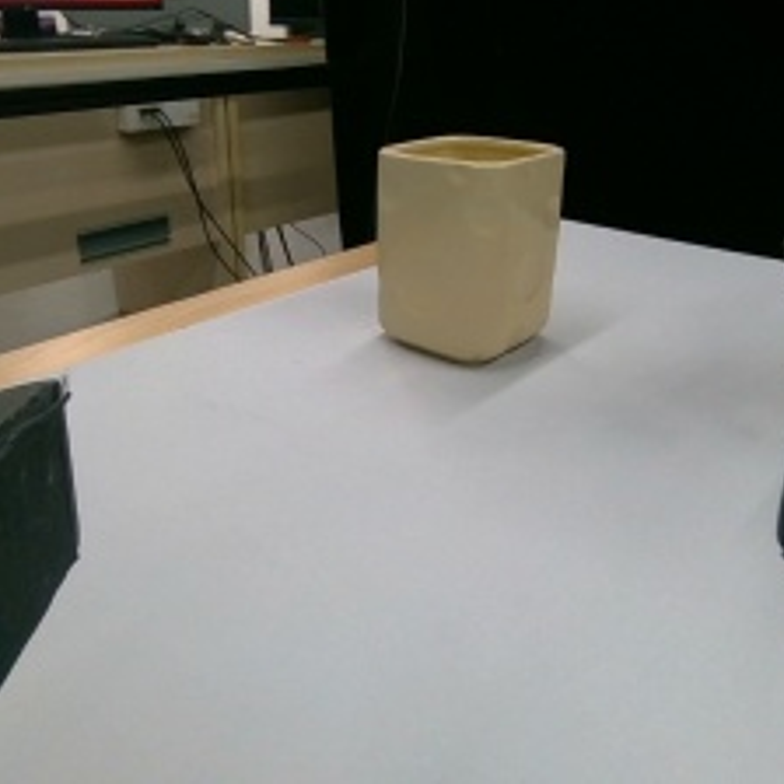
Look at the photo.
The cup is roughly 9.5 cm across.
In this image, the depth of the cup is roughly 36.9 cm.
